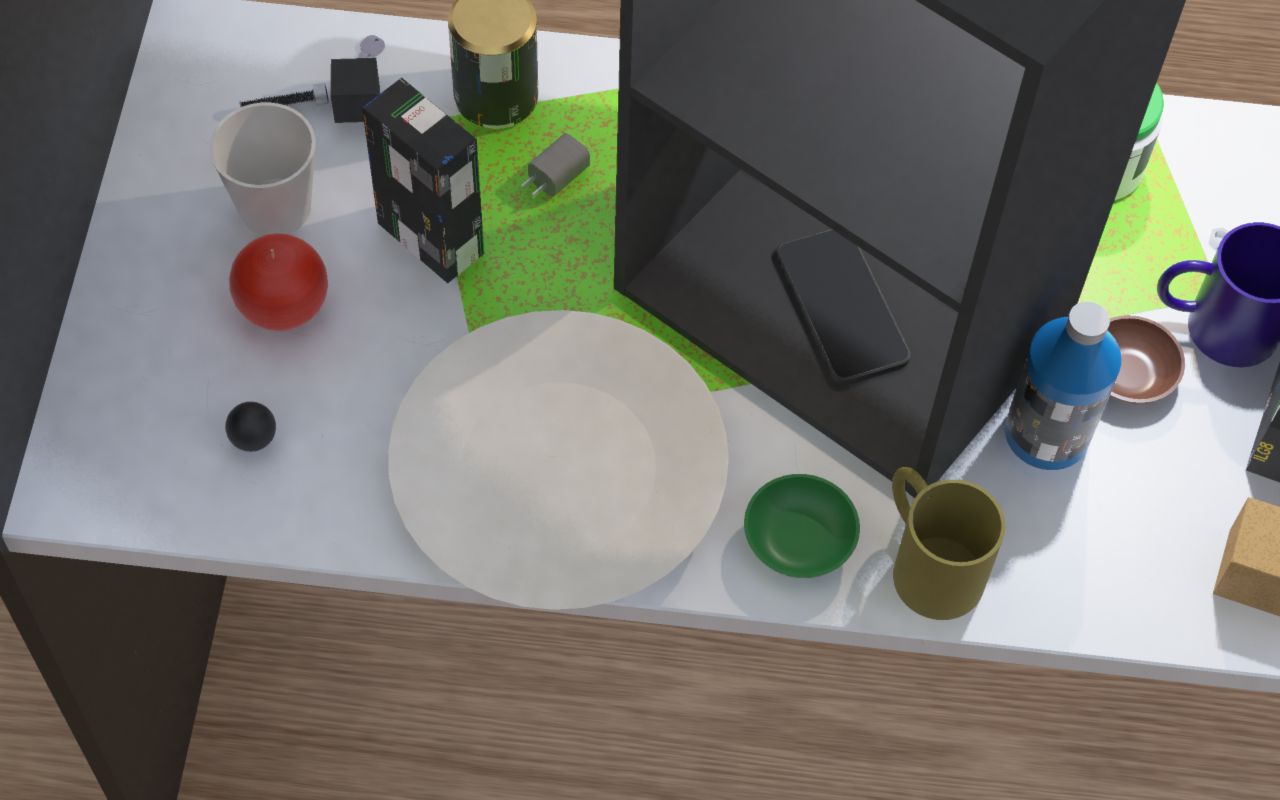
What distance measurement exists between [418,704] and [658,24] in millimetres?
1134

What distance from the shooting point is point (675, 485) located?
1777mm

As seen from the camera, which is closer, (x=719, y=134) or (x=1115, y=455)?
(x=719, y=134)

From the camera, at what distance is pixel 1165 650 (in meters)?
1.73

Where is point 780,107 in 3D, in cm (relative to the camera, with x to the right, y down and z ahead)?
(10.1, -21.1, 162.6)

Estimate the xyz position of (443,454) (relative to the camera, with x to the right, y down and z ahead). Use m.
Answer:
(-0.156, 0.043, 1.786)

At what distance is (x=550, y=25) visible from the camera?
3.02 metres

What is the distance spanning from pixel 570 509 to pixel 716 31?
0.39m

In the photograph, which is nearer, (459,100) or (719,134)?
(719,134)

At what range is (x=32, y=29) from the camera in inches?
66.69

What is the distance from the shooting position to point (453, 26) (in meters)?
1.87

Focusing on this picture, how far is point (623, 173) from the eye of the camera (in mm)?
1728

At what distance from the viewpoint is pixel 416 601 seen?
2.59 metres

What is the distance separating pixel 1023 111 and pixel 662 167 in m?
0.48

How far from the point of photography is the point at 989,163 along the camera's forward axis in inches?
63.19

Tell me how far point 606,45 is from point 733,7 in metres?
0.35

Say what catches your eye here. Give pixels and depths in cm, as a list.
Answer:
- key (371, 46): 199.6 cm
- mug (1227, 309): 179.7 cm

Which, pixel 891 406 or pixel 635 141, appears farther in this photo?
pixel 891 406
